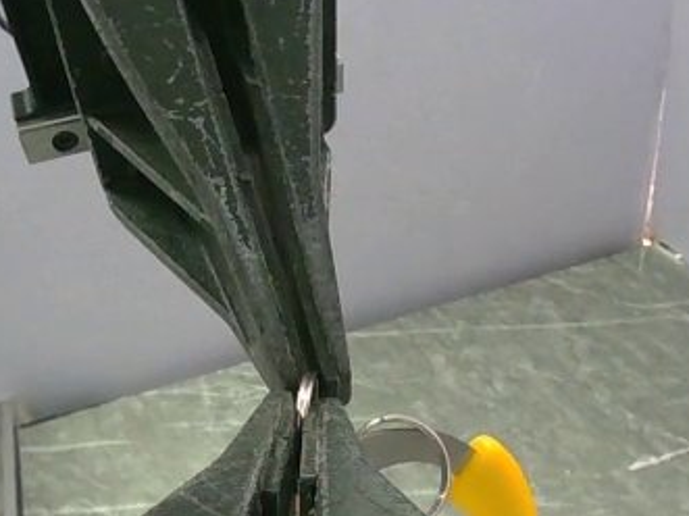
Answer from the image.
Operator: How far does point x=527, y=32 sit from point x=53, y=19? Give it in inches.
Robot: About 27.7 inches.
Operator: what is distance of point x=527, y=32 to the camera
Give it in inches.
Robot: About 31.7 inches.
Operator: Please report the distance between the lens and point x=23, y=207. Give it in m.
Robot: About 0.718 meters.
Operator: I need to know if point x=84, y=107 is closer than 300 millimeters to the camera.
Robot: Yep.
